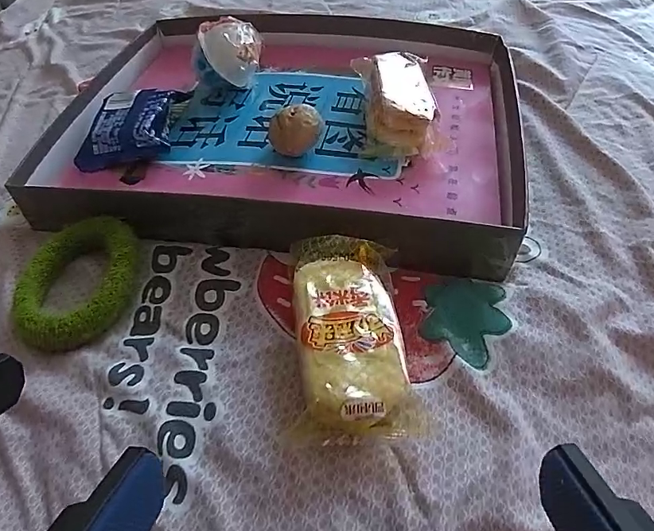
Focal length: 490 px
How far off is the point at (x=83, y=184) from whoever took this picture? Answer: Around 29.8 centimetres.
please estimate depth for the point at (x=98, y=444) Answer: Around 17.9 centimetres.
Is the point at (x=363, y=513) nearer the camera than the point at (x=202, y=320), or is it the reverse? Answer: The point at (x=363, y=513).
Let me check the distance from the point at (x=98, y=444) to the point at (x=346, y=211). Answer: Around 15.2 centimetres.
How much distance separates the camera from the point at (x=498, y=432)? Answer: Around 17.7 centimetres.
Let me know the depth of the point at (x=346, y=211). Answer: Around 22.6 centimetres.
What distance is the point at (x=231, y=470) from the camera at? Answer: Around 17.1 centimetres.
